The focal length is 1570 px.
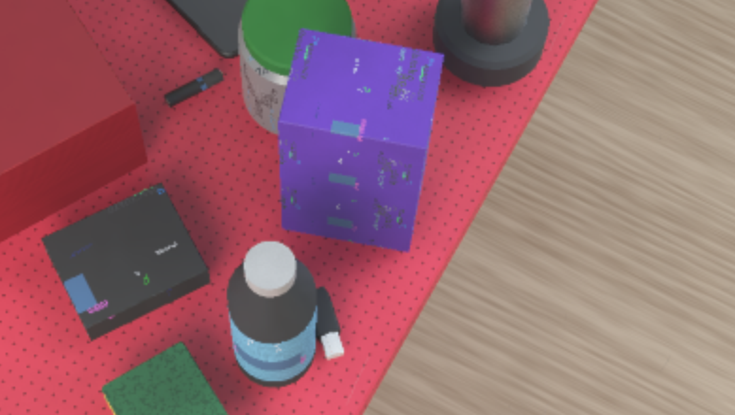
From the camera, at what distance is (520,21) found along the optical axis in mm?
1096

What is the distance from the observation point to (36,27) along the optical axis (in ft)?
3.412

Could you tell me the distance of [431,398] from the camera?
1.772m

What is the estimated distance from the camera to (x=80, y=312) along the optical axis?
1032 mm

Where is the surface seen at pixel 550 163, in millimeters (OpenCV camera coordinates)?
(222, -54, 1893)

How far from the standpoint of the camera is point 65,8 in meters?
1.046

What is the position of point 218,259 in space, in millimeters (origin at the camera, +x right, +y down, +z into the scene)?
(-102, 36, 1080)

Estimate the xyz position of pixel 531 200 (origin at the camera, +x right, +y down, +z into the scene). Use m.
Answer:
(0.197, -0.008, 1.873)

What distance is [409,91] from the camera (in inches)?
37.20

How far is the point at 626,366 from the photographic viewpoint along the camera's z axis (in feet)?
5.890

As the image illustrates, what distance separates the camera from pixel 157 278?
1043 mm

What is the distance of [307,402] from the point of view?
104.3cm
